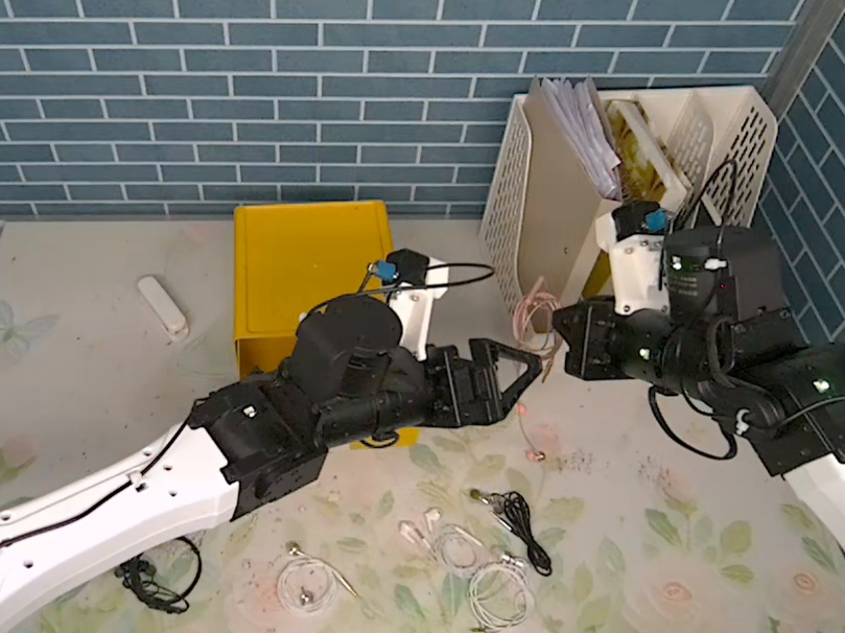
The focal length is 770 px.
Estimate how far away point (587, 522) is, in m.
0.920
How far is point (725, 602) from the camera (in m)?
0.861
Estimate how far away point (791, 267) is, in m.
1.072
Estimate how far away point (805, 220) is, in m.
1.036
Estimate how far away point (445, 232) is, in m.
1.218
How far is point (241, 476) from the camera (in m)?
0.506
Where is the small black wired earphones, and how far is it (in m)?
(511, 507), 0.922 m
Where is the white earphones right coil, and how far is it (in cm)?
(500, 593), 85.8 cm
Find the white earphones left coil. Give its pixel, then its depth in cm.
(304, 583), 86.6 cm
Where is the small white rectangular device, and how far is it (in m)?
(168, 311), 1.083 m
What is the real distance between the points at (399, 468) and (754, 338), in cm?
52.9
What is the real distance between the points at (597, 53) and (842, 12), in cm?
29.0
